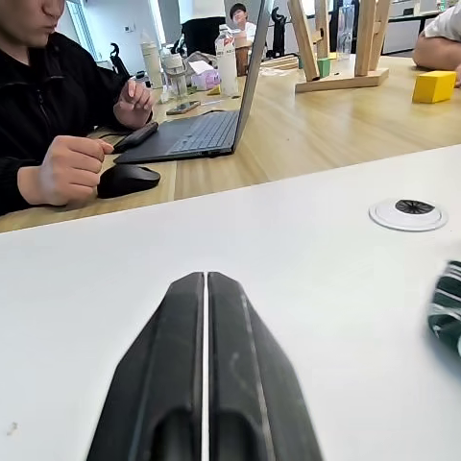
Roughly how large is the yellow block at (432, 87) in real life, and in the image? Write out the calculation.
Real size ≈ 6.5 cm
Opposite edges: (415, 87), (453, 87)
Size in the image = 453 - 415 = 38 px
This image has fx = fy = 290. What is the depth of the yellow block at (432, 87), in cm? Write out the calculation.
Depth = focal length × real size / size in the image = 290 × 6.5 / 38 = 49.6 cm
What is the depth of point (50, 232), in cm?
34.7
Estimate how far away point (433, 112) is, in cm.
47.6
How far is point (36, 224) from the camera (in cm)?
39.4
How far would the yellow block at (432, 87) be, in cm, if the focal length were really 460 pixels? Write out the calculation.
Depth = focal length × real size / size in the image = 460 × 6.5 / 38 = 78.7 cm
